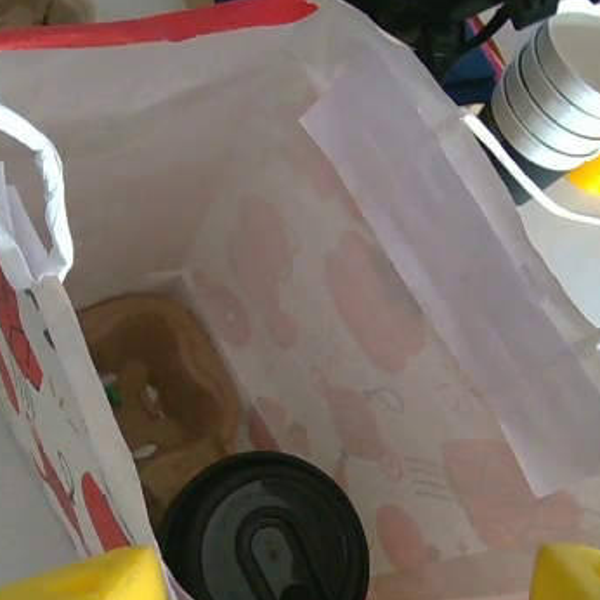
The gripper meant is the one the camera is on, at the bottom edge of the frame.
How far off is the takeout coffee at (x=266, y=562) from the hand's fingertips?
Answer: 19.4 centimetres
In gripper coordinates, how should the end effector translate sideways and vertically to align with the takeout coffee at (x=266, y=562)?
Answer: 3.1 centimetres to the left, 13.3 centimetres down
